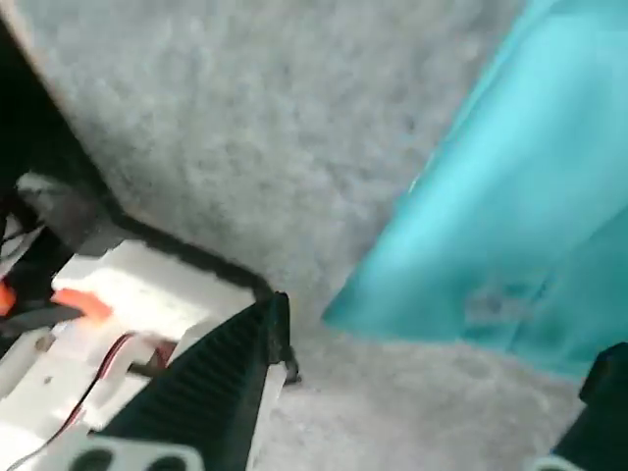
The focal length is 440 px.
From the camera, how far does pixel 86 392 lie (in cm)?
16.8

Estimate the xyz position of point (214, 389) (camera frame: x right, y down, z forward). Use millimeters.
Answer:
(-23, 32, 92)

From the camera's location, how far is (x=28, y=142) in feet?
0.46

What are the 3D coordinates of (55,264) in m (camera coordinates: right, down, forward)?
(-0.114, 0.012, 0.188)

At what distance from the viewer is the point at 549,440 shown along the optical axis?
7.79 inches

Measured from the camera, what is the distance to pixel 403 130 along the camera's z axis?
10.7 cm

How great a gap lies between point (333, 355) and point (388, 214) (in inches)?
3.58

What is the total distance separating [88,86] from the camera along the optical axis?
0.12m

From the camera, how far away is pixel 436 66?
9.4cm

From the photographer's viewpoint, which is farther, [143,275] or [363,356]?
[363,356]

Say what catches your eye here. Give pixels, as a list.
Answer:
- teal hem [490,216]

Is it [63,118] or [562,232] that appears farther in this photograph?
[63,118]

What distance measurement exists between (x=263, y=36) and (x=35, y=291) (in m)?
0.15

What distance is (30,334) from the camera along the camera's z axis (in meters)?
0.19

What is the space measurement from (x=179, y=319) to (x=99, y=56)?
3.90 inches

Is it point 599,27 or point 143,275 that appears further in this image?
point 143,275

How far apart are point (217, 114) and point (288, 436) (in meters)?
0.24

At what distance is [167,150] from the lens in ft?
0.44
